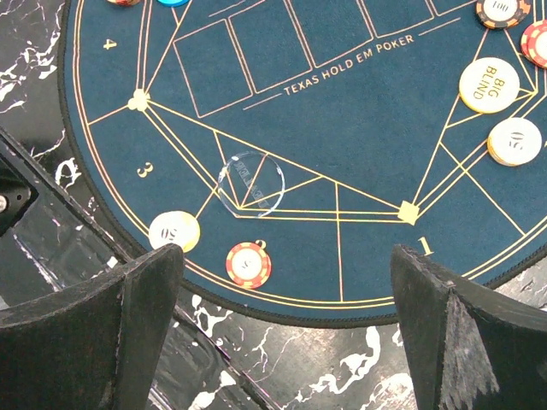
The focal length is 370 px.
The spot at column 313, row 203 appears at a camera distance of 0.344 metres.
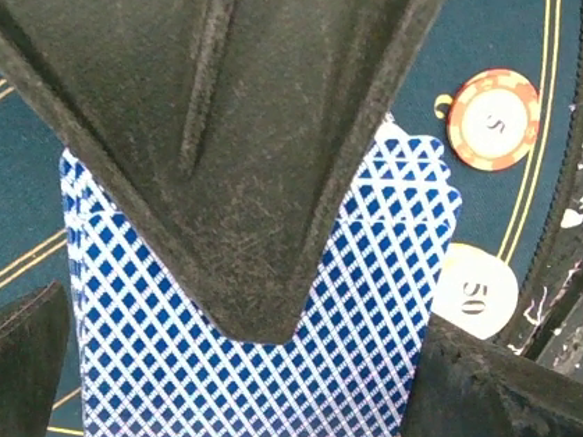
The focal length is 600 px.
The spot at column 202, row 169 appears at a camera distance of 0.085 metres.
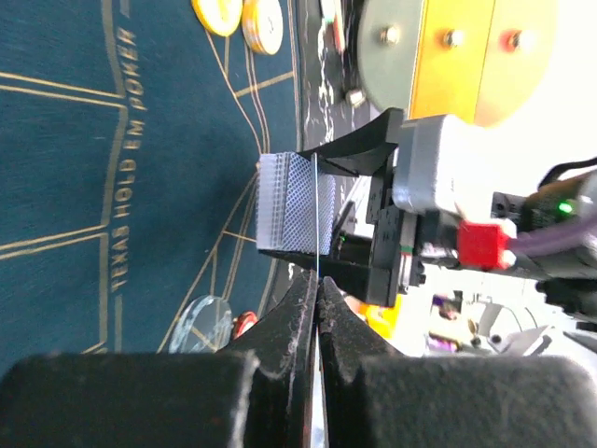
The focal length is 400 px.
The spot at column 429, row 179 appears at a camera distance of 0.167 metres.
